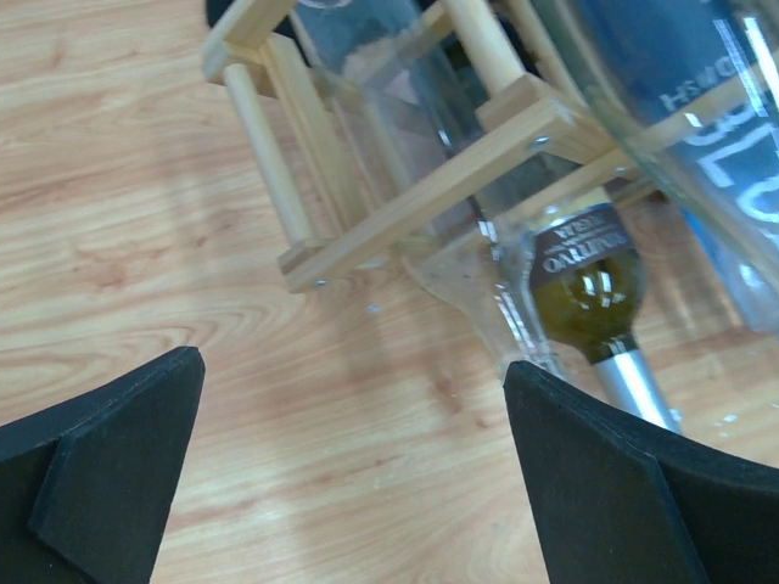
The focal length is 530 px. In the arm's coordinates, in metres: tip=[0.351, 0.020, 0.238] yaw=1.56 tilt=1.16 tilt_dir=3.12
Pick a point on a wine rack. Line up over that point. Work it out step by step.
Wine rack: at (536, 118)
Going straight down, the gripper lands at: (341, 415)
Offset right in the picture: about 0.053 m
Offset up in the picture: about 0.073 m
Picture right, in the arm's axes = (cos(yaw), sin(yaw)) = (cos(1.56), sin(1.56)) = (0.011, 1.000)
Picture up, in the arm's axes = (-sin(yaw), cos(yaw)) = (-1.000, 0.011)
Move = offset right * picture right + offset up * picture up = 0.053 * (0.011, 1.000) + 0.073 * (-1.000, 0.011) = (-0.072, 0.054) m
Goal = tip + move = (0.351, 0.020) + (-0.072, 0.054) = (0.279, 0.074) m
Length of the move = sqrt((-0.072)^2 + 0.054^2) = 0.090 m
Lined up already (within 0.02 m)? 0.090 >= 0.02, so no
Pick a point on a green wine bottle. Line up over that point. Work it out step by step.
Green wine bottle: at (586, 276)
Going straight down, the gripper lands at: (341, 415)
Offset right in the picture: about 0.130 m
Offset up in the picture: about 0.070 m
Picture right, in the arm's axes = (cos(yaw), sin(yaw)) = (cos(1.56), sin(1.56)) = (0.011, 1.000)
Picture up, in the arm's axes = (-sin(yaw), cos(yaw)) = (-1.000, 0.011)
Move = offset right * picture right + offset up * picture up = 0.130 * (0.011, 1.000) + 0.070 * (-1.000, 0.011) = (-0.069, 0.131) m
Goal = tip + move = (0.351, 0.020) + (-0.069, 0.131) = (0.282, 0.151) m
Length of the move = sqrt((-0.069)^2 + 0.131^2) = 0.148 m
Lined up already (within 0.02 m)? 0.148 >= 0.02, so no
